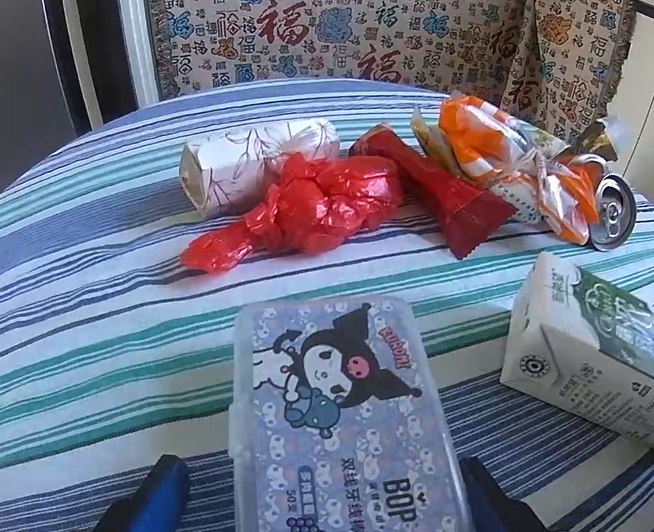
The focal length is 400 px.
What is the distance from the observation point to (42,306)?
0.516 feet

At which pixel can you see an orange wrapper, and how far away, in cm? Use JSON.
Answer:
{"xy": [504, 163], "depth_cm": 19.0}

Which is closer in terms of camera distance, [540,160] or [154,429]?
[154,429]

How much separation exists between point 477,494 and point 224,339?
106mm

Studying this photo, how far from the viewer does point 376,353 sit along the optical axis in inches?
4.09

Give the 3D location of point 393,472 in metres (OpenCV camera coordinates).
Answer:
(0.016, 0.046, 0.080)

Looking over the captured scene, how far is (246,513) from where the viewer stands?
0.234 feet

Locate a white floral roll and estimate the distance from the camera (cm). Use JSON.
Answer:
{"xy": [248, 163], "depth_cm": 18.8}

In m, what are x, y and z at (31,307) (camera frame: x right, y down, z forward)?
(-0.147, 0.012, 0.157)

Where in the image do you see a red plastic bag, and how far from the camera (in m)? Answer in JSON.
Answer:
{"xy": [312, 208], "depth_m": 0.175}

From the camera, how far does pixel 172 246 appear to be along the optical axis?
189 millimetres

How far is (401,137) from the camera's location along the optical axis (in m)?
0.308

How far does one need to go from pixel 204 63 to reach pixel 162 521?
3.124 ft

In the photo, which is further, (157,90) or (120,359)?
(157,90)

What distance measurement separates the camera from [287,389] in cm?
9.4

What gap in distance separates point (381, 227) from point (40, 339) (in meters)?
0.177

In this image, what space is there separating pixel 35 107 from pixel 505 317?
3.364 feet

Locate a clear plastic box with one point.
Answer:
[344,439]

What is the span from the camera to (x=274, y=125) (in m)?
0.195

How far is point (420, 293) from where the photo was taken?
17.1 centimetres

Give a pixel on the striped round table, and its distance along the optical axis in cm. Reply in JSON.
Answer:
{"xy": [36, 324], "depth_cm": 14.8}

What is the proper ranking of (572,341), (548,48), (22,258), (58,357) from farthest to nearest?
(548,48)
(22,258)
(58,357)
(572,341)

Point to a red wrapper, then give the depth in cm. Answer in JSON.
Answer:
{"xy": [447, 196], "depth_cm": 19.9}
